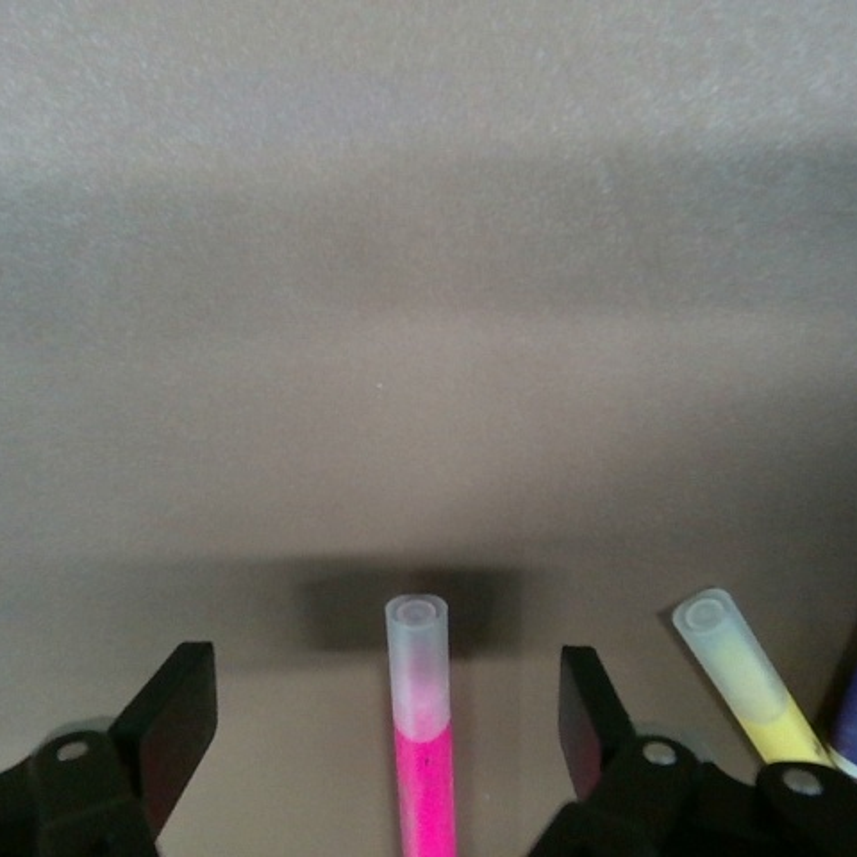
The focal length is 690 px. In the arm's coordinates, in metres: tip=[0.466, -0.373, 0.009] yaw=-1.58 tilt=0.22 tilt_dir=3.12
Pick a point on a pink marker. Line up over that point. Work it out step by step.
Pink marker: at (415, 620)
Where the gripper would land: (390, 661)
Error right in the picture ≈ 0.007 m
Error up in the picture ≈ 0.012 m
Picture right, in the arm's axes = (cos(yaw), sin(yaw)) = (cos(-1.58), sin(-1.58)) = (-0.009, -1.000)
Picture up, in the arm's axes = (-sin(yaw), cos(yaw)) = (1.000, -0.009)
Move = error right × picture right + error up × picture up = 0.007 × (-0.009, -1.000) + 0.012 × (1.000, -0.009) = (0.012, -0.007) m
Target = tip + move = (0.466, -0.373) + (0.012, -0.007) = (0.478, -0.380) m
Distance to move = √(0.012² + (-0.007)²) = 0.014 m
Lined up already (within 0.02 m)? 0.014 < 0.02, so yes
